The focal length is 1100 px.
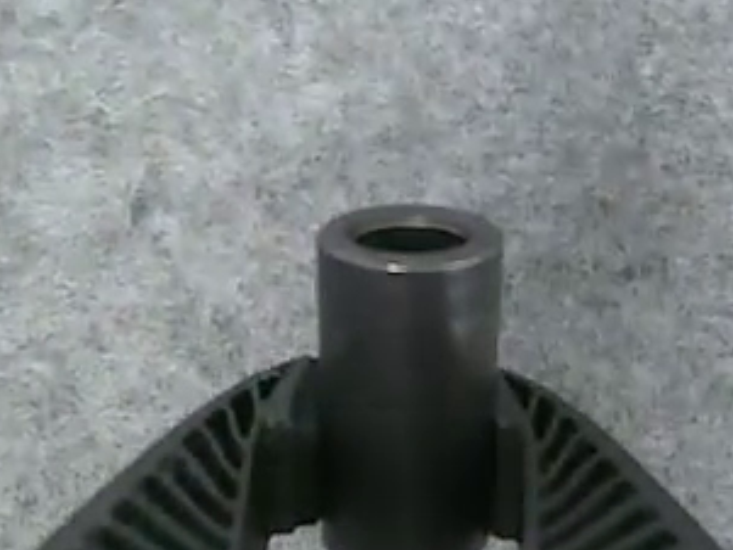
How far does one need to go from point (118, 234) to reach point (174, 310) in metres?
0.022

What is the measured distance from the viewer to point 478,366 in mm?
124

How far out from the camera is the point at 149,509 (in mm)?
105

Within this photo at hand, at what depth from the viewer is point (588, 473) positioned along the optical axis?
111 millimetres

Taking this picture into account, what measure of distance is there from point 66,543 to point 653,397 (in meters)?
0.157

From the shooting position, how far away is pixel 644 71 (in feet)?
0.838

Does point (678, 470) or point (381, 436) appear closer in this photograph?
point (381, 436)

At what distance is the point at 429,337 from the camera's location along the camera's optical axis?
0.120m

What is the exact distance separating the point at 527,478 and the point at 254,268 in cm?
14.0

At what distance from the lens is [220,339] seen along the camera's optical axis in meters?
0.240

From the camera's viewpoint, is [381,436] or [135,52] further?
[135,52]

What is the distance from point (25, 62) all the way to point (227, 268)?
0.073 metres

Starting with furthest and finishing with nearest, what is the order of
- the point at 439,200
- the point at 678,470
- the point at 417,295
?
the point at 439,200, the point at 678,470, the point at 417,295

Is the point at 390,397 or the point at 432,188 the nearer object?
the point at 390,397

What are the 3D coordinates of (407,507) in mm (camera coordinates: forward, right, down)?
(125, 5, 26)

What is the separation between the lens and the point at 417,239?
13.3cm

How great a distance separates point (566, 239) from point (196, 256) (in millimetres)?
82

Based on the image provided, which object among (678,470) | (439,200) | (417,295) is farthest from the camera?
(439,200)

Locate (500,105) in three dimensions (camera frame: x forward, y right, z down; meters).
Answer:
(0.255, 0.031, -0.040)

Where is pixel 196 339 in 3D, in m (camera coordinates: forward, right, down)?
(0.241, -0.036, 0.014)

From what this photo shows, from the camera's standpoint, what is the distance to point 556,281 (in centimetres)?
24.0

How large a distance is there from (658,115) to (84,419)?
0.144 meters

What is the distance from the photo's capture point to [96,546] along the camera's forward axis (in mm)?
101
